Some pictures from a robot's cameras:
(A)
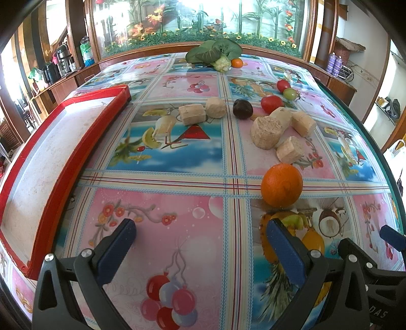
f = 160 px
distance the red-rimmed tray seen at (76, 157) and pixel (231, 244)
16.5 cm
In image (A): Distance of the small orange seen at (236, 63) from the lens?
32.6 cm
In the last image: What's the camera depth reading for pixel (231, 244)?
10.3 cm
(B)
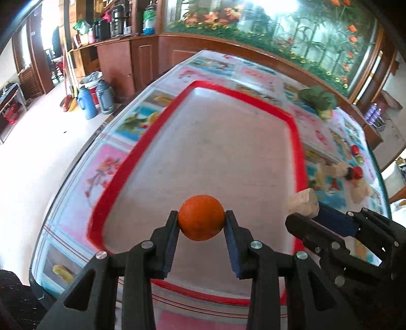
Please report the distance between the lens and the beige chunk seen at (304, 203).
10.2 cm
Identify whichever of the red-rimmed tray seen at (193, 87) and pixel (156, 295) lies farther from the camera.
the red-rimmed tray seen at (193, 87)
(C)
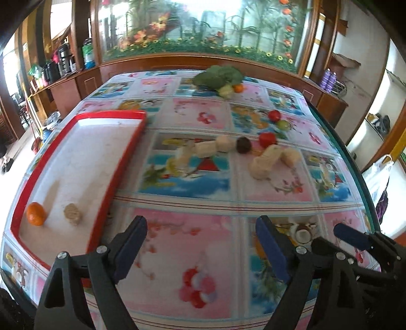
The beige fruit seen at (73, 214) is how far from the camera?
14.0 cm
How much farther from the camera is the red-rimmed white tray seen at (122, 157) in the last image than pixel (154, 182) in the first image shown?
5.2 cm
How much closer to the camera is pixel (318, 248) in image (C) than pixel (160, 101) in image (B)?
14.7 cm
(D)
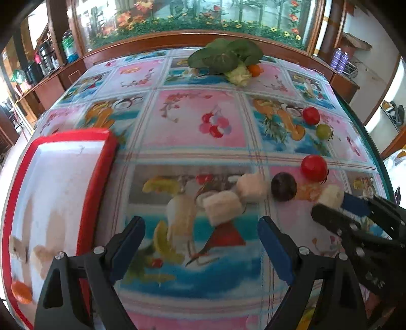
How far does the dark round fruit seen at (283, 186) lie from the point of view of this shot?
12.6 cm
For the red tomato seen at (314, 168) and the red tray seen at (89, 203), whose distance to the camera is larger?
the red tomato
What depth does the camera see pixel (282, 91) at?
25.3 cm
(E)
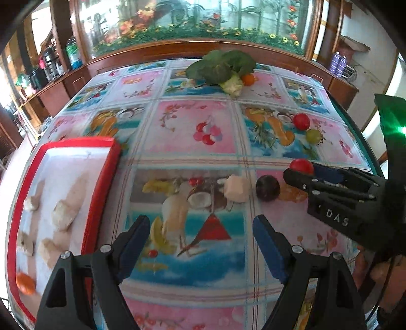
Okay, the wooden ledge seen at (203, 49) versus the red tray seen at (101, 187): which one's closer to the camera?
the red tray
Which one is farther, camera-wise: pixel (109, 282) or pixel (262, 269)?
pixel (262, 269)
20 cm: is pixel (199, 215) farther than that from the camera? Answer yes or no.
no
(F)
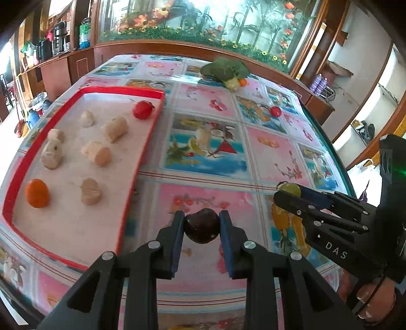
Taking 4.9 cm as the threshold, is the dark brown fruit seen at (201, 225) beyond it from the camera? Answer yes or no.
yes
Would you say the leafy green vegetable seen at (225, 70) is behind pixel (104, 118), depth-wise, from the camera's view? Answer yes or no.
yes
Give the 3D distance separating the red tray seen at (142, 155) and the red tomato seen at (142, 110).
10.0 cm
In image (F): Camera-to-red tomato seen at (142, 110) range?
22.1 cm
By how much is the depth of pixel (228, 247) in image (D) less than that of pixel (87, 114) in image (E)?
13.5 cm
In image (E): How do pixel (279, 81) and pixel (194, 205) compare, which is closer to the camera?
pixel (194, 205)
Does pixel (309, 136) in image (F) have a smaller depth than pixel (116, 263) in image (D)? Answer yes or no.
no
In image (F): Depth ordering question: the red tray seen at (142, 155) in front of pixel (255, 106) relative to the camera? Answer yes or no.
yes
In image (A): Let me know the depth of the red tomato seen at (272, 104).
18.3 cm
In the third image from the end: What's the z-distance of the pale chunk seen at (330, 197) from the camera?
11.0 cm
